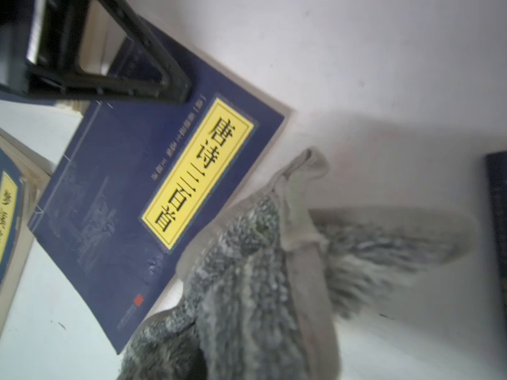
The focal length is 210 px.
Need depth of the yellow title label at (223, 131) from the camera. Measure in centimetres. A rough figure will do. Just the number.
14
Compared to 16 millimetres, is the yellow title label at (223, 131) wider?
Yes.
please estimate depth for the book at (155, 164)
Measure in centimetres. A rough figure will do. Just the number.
15
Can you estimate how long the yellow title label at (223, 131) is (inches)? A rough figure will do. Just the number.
4
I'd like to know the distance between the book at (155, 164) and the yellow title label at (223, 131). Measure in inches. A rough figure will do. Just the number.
2
